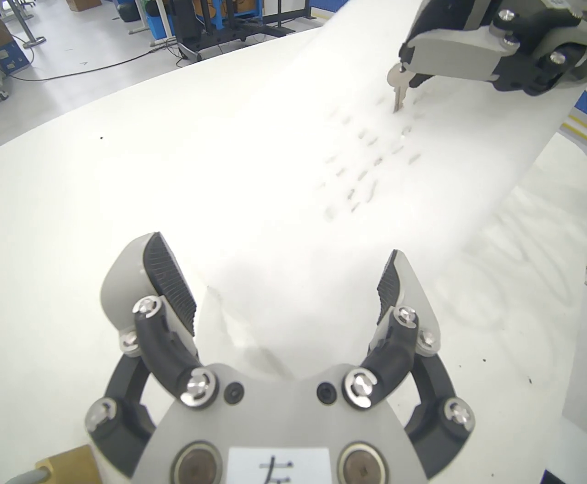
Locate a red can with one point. Can't see any red can.
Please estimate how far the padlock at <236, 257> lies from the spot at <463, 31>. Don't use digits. Padlock not found.
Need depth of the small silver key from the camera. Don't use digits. Fourteen centimetres.
